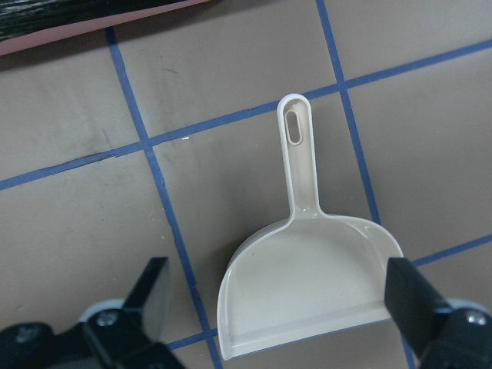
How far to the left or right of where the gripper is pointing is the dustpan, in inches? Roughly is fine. right: 2 in
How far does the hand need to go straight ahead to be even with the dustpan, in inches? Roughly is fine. 10 in
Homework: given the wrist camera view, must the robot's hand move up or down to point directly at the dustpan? down
